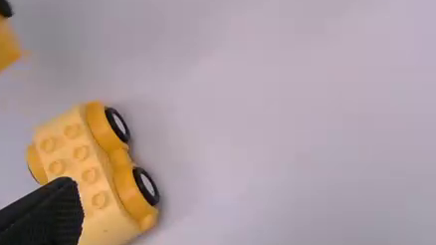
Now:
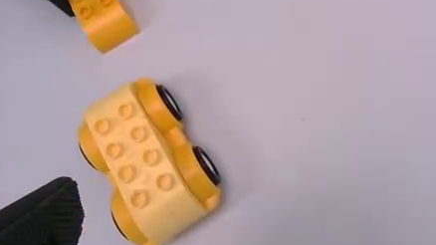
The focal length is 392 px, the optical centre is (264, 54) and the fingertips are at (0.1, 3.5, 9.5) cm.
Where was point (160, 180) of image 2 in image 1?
[95, 198]
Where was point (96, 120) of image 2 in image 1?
[43, 138]
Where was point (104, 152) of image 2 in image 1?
[46, 169]
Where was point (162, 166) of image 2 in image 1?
[98, 185]
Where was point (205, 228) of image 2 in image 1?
out of view
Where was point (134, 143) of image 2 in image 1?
[76, 162]
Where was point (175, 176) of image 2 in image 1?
[111, 195]
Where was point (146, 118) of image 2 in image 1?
[91, 138]
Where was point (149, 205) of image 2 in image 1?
[83, 222]
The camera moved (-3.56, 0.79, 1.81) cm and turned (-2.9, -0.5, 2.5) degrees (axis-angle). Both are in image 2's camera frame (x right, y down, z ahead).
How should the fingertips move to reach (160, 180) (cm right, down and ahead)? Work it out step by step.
In image 1: (95, 198)
Lens distortion: small
Without the rotation = (95, 198) rotated by (2.9, 0.5, -2.5) degrees = (108, 182)
Disparity in x = 108 - 160 = -52 px
Pixels from centre = 108 - 264 = -156 px
Depth = (focal length * move right - pixels from centre * move ahead) / disparity = (392 * (-3.56) - (-156) * 1.81) / (-52) = (-1395.52 - (-282.36)) / (-52) = -1113.16 / (-52) = 21.4 cm
Right of the camera = (x - centre x) * depth / focal length = (160 - 264) * 21.4 / 392 = -5.7 cm
Down from the camera = (y - centre y) * depth / focal length = (180 - 54) * 21.4 / 392 = 6.9 cm
Offset = (right, down, depth) - fingertips = (-5.7, 6.9, 21.4) - (0.1, 3.5, 9.5) = (-5.8, 3.4, 11.9) cm
Would the fingertips close on that exact spot? no
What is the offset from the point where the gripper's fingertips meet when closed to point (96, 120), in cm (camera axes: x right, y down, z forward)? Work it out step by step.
In image 1: (43, 138)
Lens distortion: small
Without the rotation = (43, 138) rotated by (2.9, 0.5, -2.5) degrees = (53, 126)
Disparity in x = 53 - 96 = -43 px
Pixels from centre = 53 - 264 = -211 px
Depth = (focal length * move right - pixels from centre * move ahead) / disparity = (392 * (-3.56) - (-211) * 1.81) / (-43) = (-1395.52 - (-381.91)) / (-43) = -1013.61 / (-43) = 23.6 cm
Right of the camera = (x - centre x) * depth / focal length = (96 - 264) * 23.6 / 392 = -10.1 cm
Down from the camera = (y - centre y) * depth / focal length = (120 - 54) * 23.6 / 392 = 4.0 cm
Offset = (right, down, depth) - fingertips = (-10.1, 4.0, 23.6) - (0.1, 3.5, 9.5) = (-10.2, 0.5, 14.1) cm
Would the fingertips close on that exact spot? no
